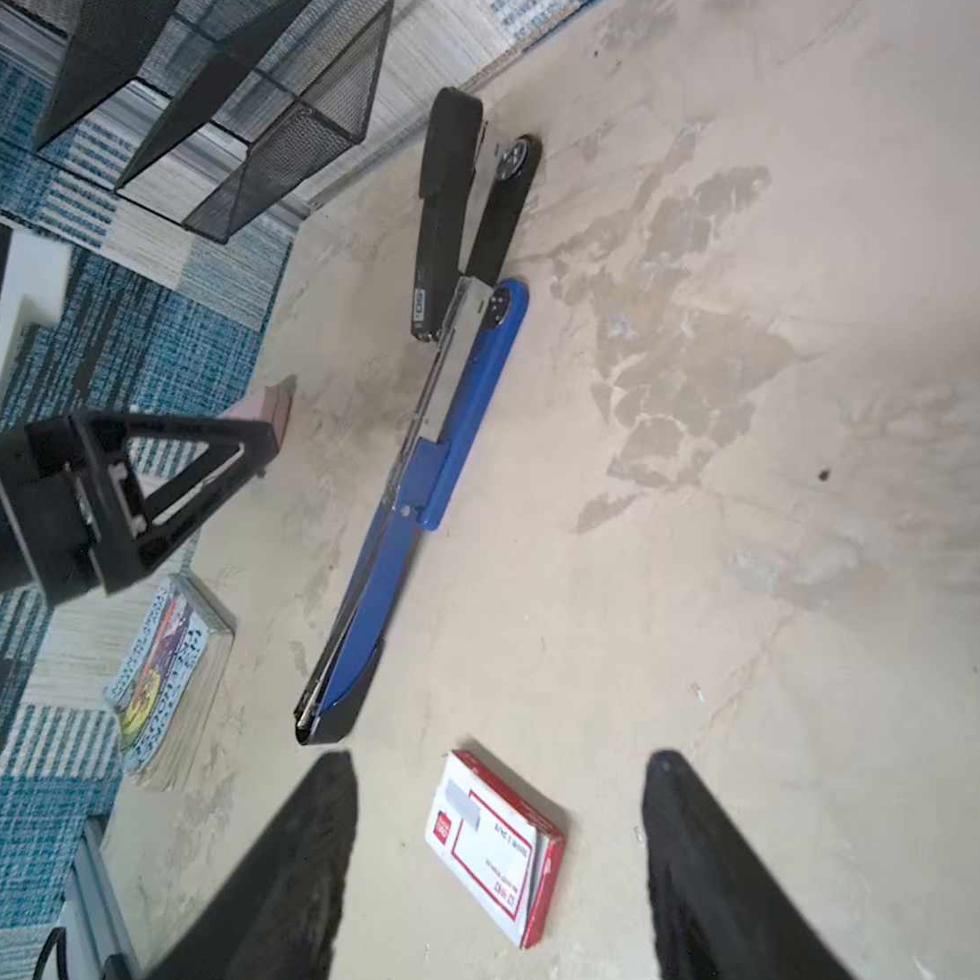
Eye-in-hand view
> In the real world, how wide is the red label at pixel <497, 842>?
Just about 6.9 centimeters.
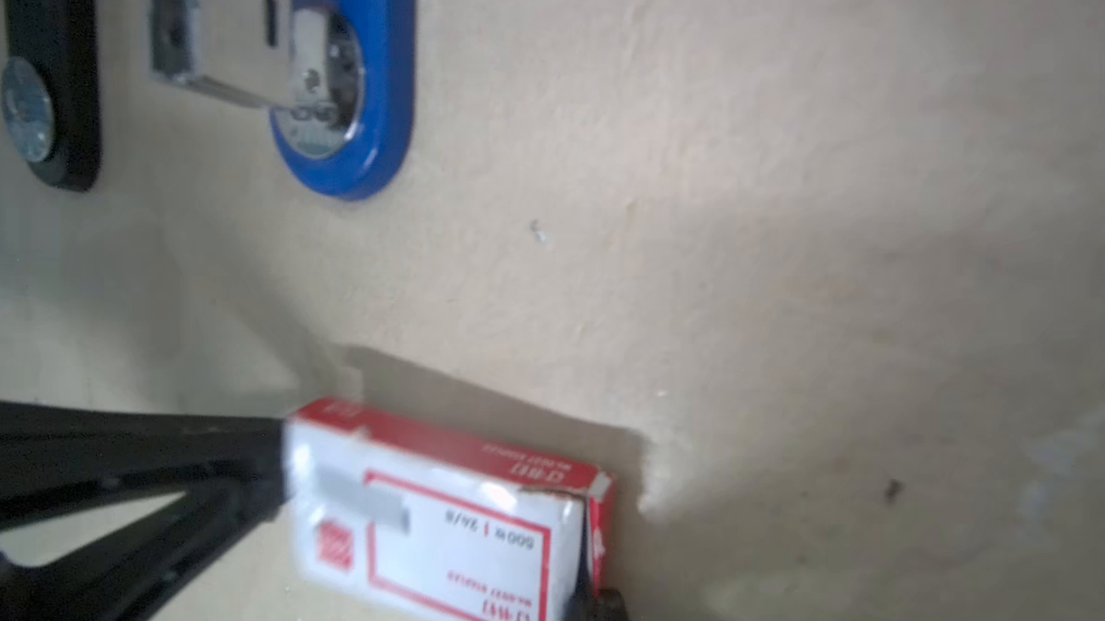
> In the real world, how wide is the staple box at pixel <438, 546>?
Just about 3.9 centimeters.
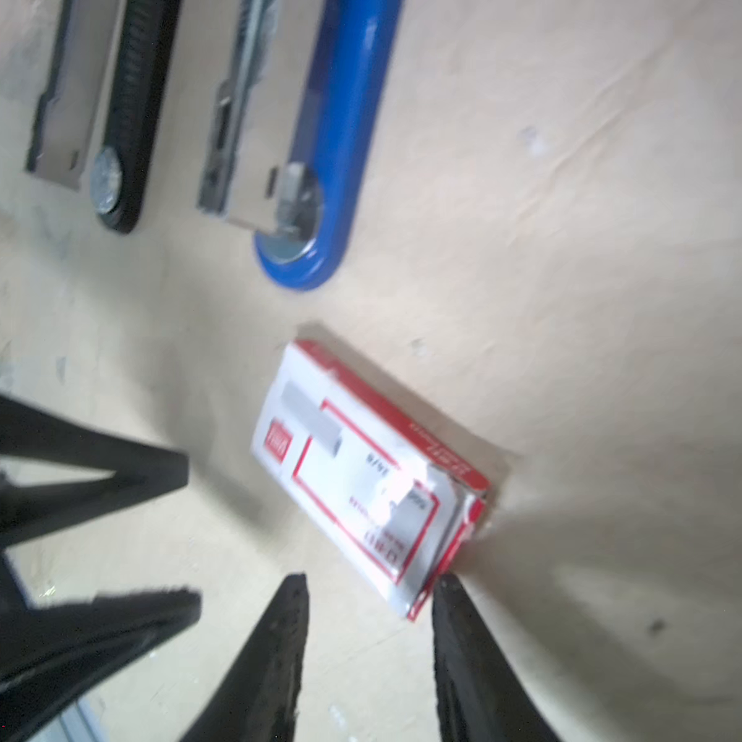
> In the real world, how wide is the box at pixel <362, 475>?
Just about 4.1 centimeters.
